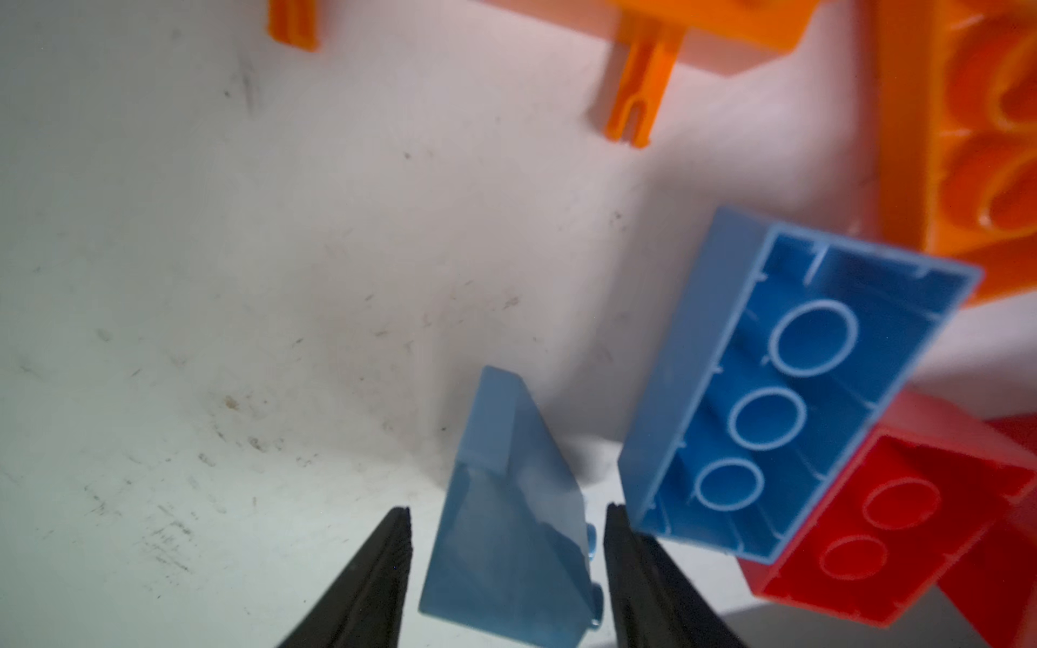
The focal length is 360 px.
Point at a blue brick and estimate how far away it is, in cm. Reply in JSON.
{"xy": [808, 318], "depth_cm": 6.7}
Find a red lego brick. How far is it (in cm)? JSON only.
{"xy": [934, 478], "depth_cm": 7.5}
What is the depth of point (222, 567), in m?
0.142
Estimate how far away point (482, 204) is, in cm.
7.9
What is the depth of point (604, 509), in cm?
11.0
